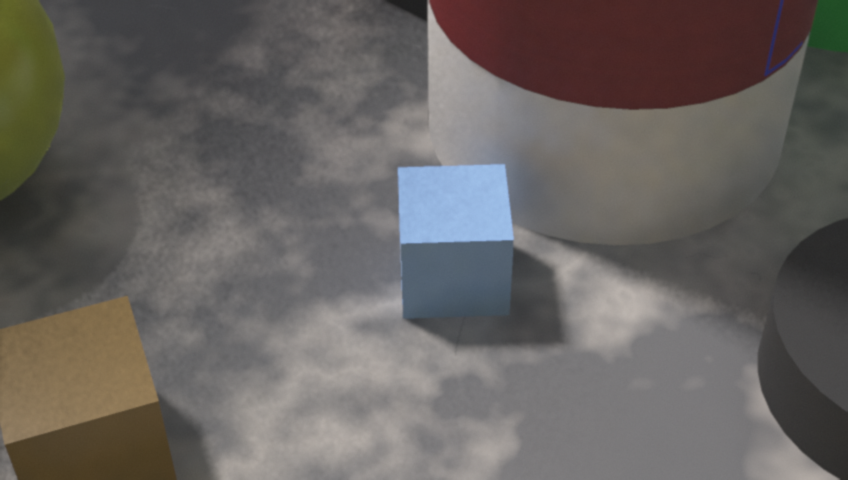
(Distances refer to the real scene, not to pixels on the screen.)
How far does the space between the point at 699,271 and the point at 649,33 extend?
0.062 metres

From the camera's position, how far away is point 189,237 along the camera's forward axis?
1.029 feet

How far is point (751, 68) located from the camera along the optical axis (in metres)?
0.284

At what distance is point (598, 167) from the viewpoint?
0.968 ft

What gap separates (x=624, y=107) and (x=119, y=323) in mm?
111

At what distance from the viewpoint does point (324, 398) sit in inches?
11.04

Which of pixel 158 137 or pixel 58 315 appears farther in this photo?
pixel 158 137

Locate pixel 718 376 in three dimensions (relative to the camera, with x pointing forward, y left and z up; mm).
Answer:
(284, -61, -28)

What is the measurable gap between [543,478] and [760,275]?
75 millimetres

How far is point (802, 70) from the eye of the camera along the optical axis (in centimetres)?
35.6

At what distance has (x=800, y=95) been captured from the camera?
0.349 m

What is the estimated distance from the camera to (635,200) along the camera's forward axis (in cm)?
30.1

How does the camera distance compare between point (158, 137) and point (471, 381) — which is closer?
point (471, 381)

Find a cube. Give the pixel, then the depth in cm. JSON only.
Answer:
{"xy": [455, 241], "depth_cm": 28.0}

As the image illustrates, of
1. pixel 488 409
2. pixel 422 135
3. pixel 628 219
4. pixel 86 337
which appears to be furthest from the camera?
pixel 422 135

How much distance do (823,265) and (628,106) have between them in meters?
0.052

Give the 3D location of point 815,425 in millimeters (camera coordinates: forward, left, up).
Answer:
(263, -75, -36)

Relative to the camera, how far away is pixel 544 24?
0.274 m
